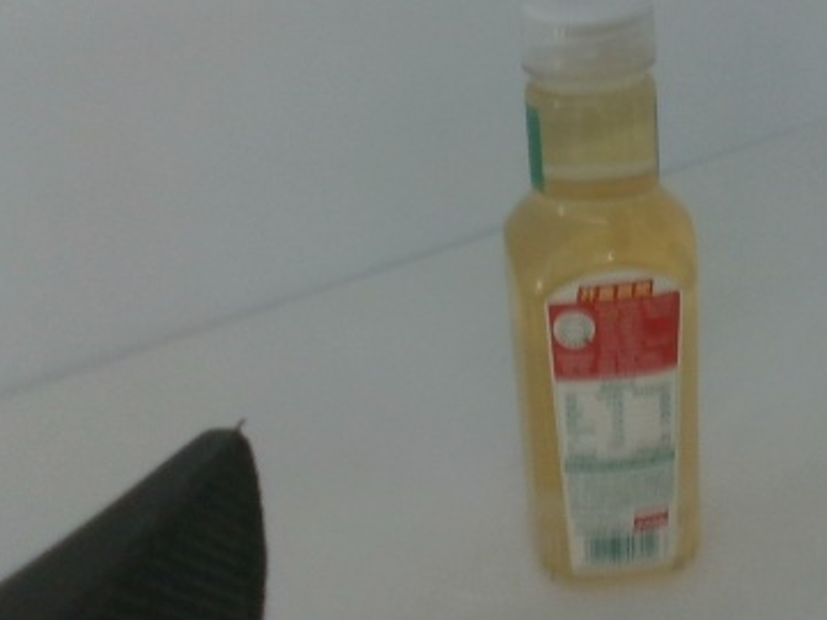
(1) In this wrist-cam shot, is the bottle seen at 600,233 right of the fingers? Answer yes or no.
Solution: yes
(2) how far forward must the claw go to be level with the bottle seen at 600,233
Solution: 7.4 in
